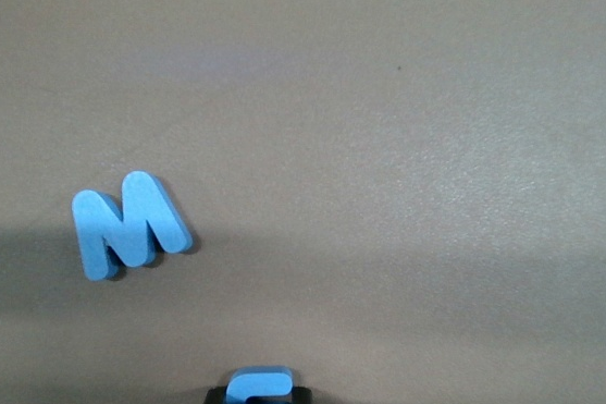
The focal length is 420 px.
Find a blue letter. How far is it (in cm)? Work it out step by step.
Position in the image: (104, 228)
Edges: (79, 240), (173, 206)
Size in the image = √((173 - 79)² + (240 - 206)²) = 100 px
True size ≈ 3.6 cm
Depth = focal length · true size / size in the image = 420 · 3.6 / 100 = 15.1 cm
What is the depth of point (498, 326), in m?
0.15
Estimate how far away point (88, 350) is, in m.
0.16
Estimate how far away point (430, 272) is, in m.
0.15
